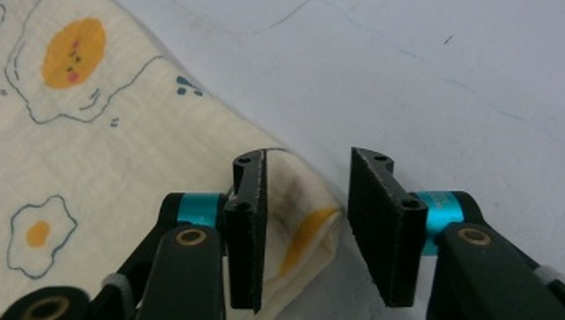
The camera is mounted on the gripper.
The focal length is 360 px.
Find the depth of the point at x=498, y=62. -> Approximately 4.7 in
What is the distance between the camera and the point at x=314, y=25? -> Approximately 5.6 in
From the point at x=283, y=283, how far is the point at x=314, y=25? -> Approximately 3.9 in
How much larger is the depth of the point at x=146, y=147 than that of the point at x=283, y=283? -> Approximately 1.2 in
How long would a straight line from the point at x=232, y=38 to the point at x=146, y=147 be? -> Approximately 2.3 in
